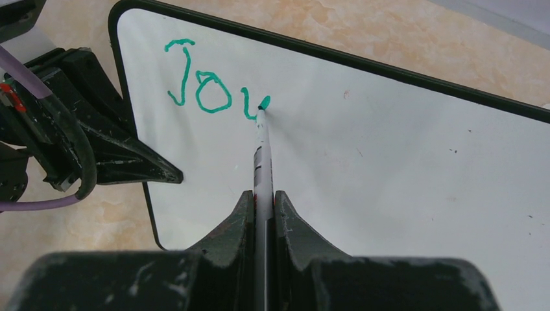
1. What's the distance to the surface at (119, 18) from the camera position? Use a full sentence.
From the lens, the surface at (119, 18) is about 17.0 centimeters away.
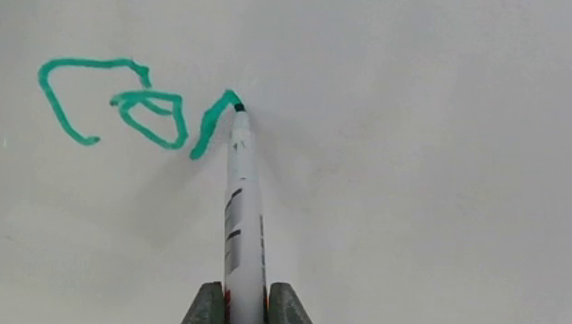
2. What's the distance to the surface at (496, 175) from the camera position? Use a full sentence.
From the lens, the surface at (496, 175) is about 19.8 centimeters away.
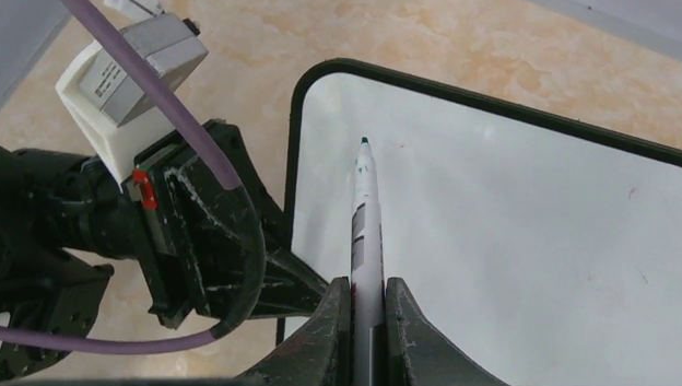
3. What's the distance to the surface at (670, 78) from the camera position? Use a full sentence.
From the lens, the surface at (670, 78) is about 42.9 centimeters away.
